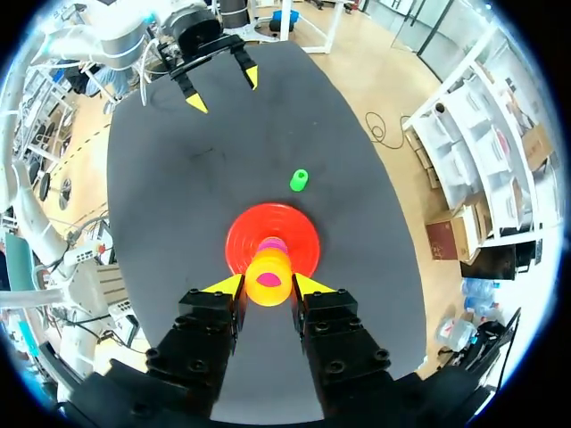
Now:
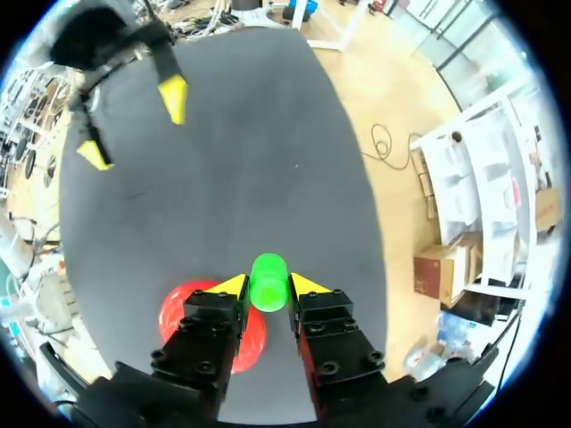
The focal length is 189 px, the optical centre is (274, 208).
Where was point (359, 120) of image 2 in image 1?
[354, 111]
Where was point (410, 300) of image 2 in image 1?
[432, 267]
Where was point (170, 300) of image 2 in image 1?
[238, 221]
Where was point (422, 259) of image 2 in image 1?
[434, 225]
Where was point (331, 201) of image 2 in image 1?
[343, 142]
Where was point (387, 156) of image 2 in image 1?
[383, 138]
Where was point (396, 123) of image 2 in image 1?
[387, 109]
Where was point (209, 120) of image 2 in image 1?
[251, 102]
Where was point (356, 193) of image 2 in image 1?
[358, 137]
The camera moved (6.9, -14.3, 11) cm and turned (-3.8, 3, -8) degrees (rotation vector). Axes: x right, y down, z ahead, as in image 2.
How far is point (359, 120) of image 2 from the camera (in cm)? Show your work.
Match in image 1: (354, 111)
Lens distortion: too large to triangulate
Depth by eye ~ 113.4 cm
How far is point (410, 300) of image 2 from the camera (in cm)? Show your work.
Match in image 1: (432, 267)
Lens distortion: too large to triangulate
Depth by eye ~ 105.5 cm
